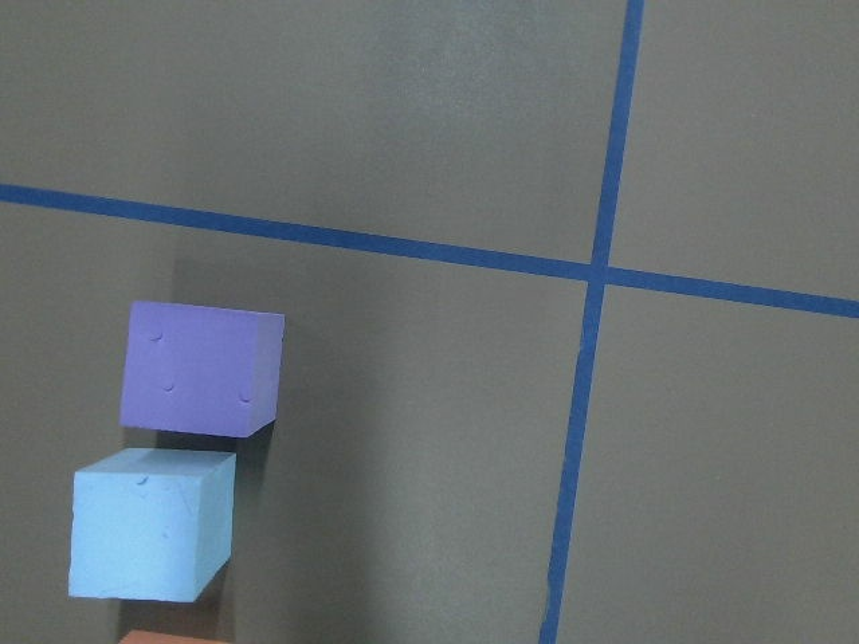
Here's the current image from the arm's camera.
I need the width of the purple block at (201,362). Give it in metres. It measures about 0.078 m.
